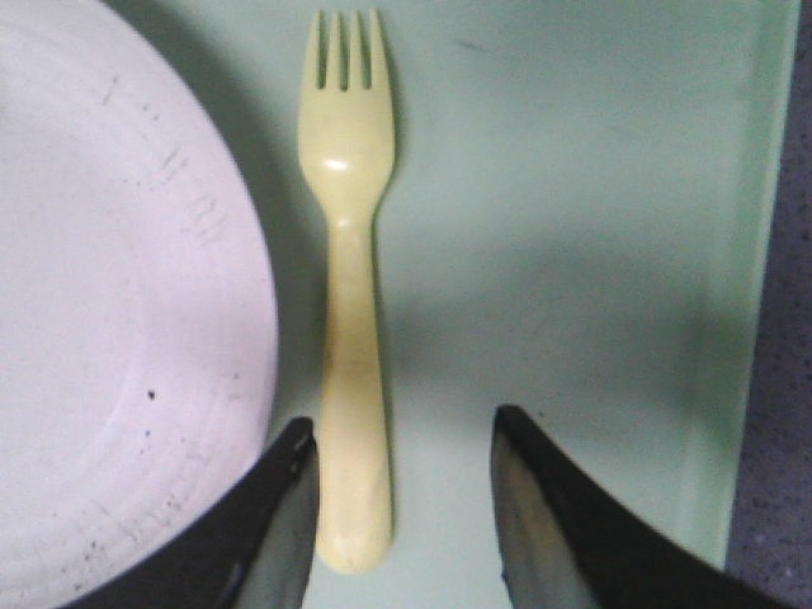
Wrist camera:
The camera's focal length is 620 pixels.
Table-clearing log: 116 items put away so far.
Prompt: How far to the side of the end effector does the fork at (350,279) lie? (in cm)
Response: left by 1.8 centimetres

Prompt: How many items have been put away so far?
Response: So far, 116 items have been put away.

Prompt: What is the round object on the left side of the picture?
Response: A pale plate

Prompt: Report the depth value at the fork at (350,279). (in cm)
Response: around 17.5 centimetres

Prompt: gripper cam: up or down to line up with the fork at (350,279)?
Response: up

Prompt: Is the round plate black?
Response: No, the round plate is white or very pale.

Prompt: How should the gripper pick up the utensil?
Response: Pinch it gently by the handle

